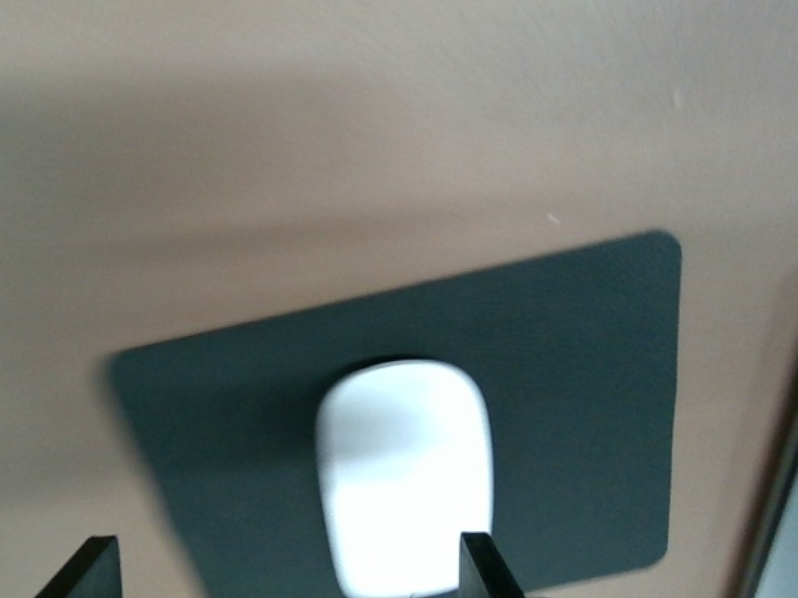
sideways alignment to the white mouse: Right by 3.9 cm.
the white mouse offset above or below gripper aim (wrist camera): Up by 1.4 cm.
